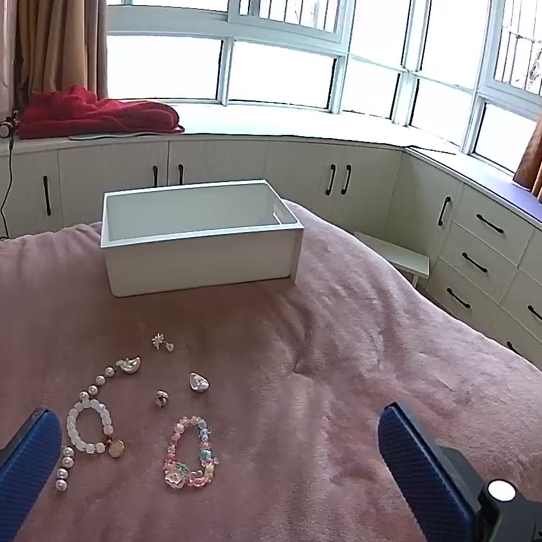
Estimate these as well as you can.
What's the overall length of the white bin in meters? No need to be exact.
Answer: 0.28m
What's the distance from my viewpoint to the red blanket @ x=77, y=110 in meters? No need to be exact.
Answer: 1.10m
